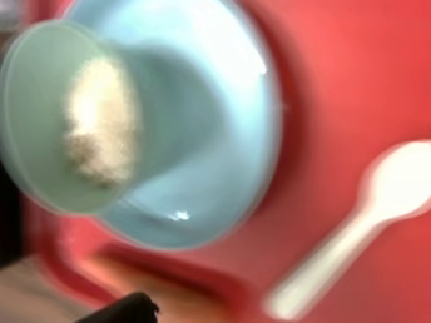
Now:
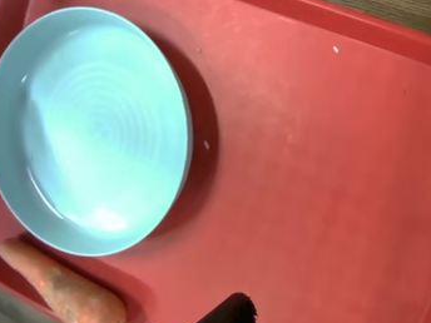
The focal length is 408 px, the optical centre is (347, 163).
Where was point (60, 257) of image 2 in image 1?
[144, 261]
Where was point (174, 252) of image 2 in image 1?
[266, 237]
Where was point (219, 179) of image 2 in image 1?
[304, 143]
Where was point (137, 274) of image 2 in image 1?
[229, 269]
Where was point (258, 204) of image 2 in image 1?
[355, 163]
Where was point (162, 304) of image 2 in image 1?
[263, 298]
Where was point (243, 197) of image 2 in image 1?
[335, 158]
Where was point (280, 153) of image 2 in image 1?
[371, 96]
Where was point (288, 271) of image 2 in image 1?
[405, 236]
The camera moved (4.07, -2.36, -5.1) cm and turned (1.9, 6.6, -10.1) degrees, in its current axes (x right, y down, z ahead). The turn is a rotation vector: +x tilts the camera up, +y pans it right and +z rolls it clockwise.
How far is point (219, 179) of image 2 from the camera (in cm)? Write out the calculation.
Match in image 1: (304, 143)
Lens distortion: small
Corrected for the turn = (304, 143) rotated by (-1.9, -6.6, 10.1) degrees = (259, 145)
Parallax in x = 259 - 219 = 40 px
Pixels from centre = 259 - 347 = -88 px
Depth = (focal length * move right - pixels from centre * move ahead) / parallax = (408 * 4.07 - (-88) * (-5.1)) / 40 = (1660.56 - 448.8) / 40 = 1211.76 / 40 = 30.3 cm
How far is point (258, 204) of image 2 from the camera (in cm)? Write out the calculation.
Match in image 1: (355, 163)
Lens distortion: small
Corrected for the turn = (355, 163) rotated by (-1.9, -6.6, 10.1) degrees = (307, 174)
Parallax in x = 307 - 258 = 49 px
Pixels from centre = 307 - 347 = -40 px
Depth = (focal length * move right - pixels from centre * move ahead) / parallax = (408 * 4.07 - (-40) * (-5.1)) / 49 = (1660.56 - 204) / 49 = 1456.56 / 49 = 29.7 cm
